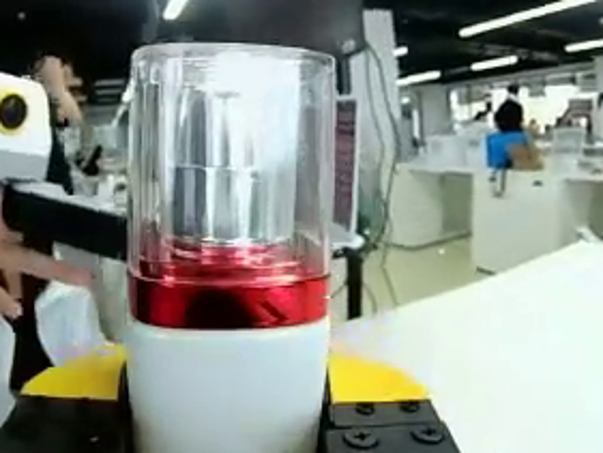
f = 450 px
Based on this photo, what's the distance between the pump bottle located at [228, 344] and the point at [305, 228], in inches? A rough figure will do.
~1 inch
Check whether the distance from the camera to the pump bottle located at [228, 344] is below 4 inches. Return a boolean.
True
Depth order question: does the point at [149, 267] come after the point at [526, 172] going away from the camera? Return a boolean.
False
